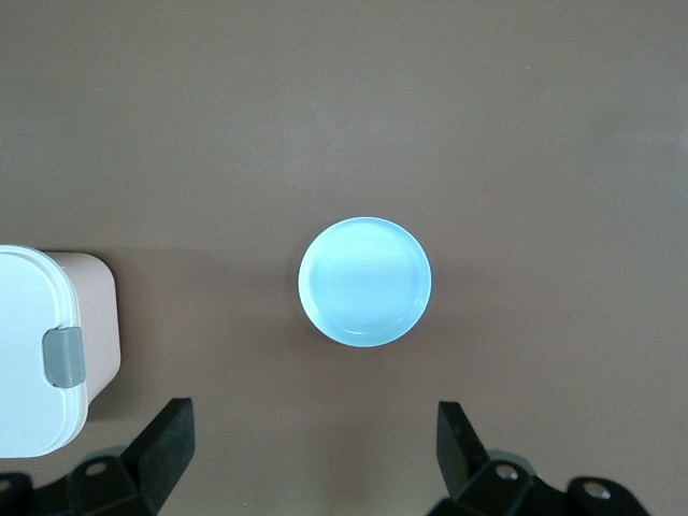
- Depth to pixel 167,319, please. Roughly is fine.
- 60 centimeters
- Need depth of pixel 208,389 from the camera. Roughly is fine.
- 61 centimeters
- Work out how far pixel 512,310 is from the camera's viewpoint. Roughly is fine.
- 60 centimeters
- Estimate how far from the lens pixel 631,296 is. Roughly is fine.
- 60 centimeters
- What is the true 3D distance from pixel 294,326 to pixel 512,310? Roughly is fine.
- 32 centimeters
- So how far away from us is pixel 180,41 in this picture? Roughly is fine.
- 54 centimeters
